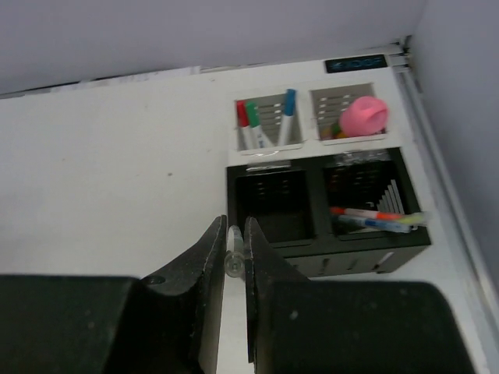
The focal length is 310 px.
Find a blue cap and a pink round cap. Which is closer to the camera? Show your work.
Blue cap: at (291, 93), depth ≈ 35.7 cm
Pink round cap: at (364, 118), depth ≈ 31.4 cm
Depths: 31.4 < 35.7
Closer to the camera: pink round cap
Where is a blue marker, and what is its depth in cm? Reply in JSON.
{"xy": [284, 132], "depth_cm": 37.7}
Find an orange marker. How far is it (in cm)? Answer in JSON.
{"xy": [375, 214], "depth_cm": 31.3}
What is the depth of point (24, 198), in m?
0.514
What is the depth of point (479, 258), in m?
0.402
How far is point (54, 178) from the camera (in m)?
0.524
